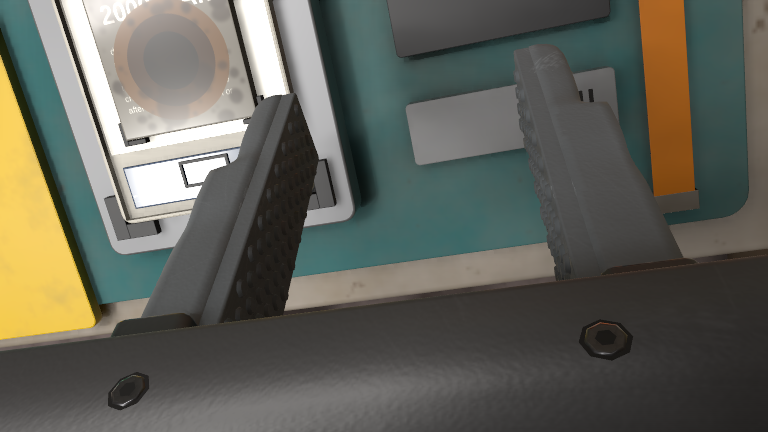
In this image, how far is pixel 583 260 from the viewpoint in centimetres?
8.5

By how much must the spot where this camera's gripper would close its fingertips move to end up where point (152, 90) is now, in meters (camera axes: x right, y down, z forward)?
(-0.076, -0.012, 0.037)

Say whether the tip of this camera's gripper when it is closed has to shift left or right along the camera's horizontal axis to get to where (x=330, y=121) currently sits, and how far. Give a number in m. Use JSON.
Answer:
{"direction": "left", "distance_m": 0.023}

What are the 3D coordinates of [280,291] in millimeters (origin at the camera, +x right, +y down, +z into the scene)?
(-20, 15, 119)

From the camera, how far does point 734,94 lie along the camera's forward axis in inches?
7.22

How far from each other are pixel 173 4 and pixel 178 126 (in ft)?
0.117

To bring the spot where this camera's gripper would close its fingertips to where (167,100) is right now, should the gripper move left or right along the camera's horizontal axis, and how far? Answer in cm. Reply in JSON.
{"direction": "left", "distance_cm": 7.2}

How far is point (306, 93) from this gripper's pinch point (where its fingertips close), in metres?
0.049

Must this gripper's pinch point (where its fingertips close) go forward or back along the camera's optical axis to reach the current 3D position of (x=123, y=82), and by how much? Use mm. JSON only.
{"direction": "forward", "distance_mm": 37}

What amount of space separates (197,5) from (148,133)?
4.2 cm

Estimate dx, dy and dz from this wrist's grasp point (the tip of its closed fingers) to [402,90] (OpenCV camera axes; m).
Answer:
(0.000, -0.013, 0.045)

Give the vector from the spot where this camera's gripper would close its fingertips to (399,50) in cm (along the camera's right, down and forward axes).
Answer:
(-0.2, -2.4, 3.6)

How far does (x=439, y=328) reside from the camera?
0.211ft

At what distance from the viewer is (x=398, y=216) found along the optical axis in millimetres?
208

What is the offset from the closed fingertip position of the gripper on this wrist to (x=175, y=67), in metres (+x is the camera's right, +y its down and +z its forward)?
(-0.068, -0.018, 0.033)

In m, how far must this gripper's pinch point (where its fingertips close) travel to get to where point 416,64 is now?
0.047

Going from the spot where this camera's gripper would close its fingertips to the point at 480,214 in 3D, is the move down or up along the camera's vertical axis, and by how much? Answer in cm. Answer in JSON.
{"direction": "down", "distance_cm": 2.6}

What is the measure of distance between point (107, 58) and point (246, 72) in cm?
4.3

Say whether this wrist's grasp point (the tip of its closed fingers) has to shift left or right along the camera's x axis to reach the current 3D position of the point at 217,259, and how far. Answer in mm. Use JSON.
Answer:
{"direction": "left", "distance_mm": 34}

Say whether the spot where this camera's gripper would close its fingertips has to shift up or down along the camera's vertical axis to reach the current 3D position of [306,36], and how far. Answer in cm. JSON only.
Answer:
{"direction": "up", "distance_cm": 2.7}
